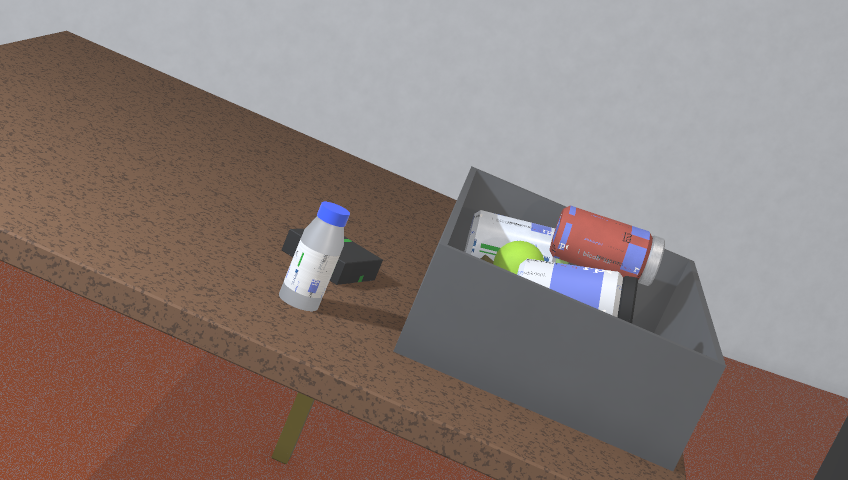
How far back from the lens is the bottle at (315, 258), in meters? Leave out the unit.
1.37
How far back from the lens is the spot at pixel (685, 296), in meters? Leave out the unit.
1.65
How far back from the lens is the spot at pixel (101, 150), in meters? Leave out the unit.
1.61
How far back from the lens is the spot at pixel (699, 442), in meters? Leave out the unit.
4.46
